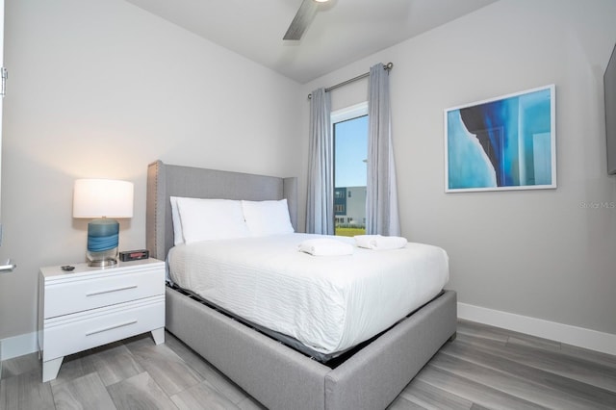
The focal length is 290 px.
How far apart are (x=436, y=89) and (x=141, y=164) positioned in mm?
2919

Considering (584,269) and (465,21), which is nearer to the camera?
(584,269)

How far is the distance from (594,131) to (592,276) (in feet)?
3.49

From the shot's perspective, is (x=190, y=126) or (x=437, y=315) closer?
(x=437, y=315)

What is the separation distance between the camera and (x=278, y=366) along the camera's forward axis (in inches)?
51.4

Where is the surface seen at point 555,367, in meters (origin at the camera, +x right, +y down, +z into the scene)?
(1.57, 1.03, 1.84)

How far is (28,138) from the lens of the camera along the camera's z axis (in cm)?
208

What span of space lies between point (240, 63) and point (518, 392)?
12.5 feet

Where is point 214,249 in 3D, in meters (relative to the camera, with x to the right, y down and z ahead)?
(-0.66, 0.32, 2.05)

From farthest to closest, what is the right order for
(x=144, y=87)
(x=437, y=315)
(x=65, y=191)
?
(x=144, y=87), (x=65, y=191), (x=437, y=315)

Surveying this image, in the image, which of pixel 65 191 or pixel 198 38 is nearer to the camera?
pixel 65 191

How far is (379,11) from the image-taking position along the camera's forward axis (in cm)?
264

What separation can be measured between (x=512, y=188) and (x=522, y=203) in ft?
0.48

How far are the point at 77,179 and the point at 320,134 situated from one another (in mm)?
2599

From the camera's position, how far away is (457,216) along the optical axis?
276 cm

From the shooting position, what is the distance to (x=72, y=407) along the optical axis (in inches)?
57.5

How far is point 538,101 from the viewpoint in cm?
233

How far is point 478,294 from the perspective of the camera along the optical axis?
264 cm

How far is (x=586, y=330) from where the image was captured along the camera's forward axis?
6.98 ft

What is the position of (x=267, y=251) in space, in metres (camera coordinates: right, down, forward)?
(-0.26, 0.30, 1.84)

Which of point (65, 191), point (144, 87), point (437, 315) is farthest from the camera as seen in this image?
point (144, 87)

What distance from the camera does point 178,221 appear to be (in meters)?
2.57

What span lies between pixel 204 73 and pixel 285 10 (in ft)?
3.57
